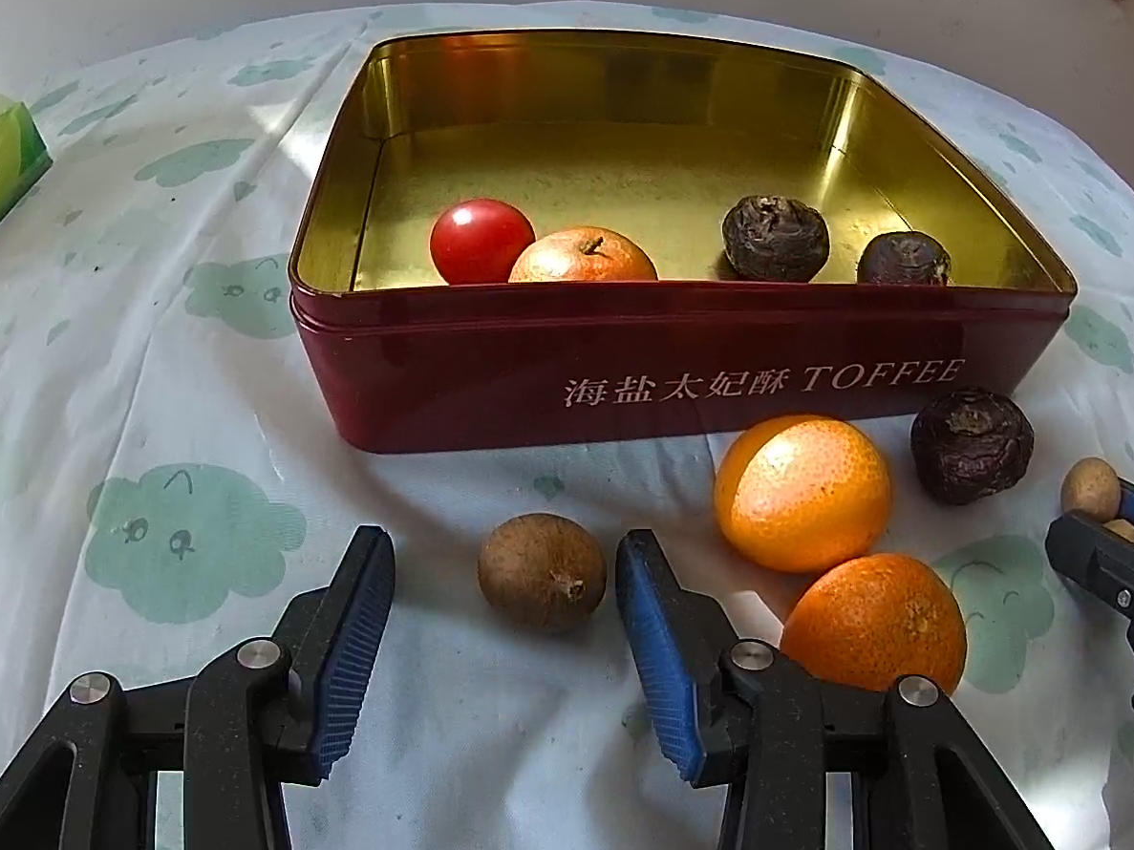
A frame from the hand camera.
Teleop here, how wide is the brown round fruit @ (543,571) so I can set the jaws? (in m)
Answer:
About 0.026 m.
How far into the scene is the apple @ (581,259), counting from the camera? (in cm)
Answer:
Approximately 14.3 cm.
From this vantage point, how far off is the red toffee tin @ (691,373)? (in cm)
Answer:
Close to 13.1 cm.
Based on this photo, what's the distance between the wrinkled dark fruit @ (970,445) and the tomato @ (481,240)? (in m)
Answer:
0.149 m or so.
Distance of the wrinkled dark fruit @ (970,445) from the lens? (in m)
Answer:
About 0.119 m.
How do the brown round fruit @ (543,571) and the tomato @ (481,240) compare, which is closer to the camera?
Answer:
Should be the brown round fruit.
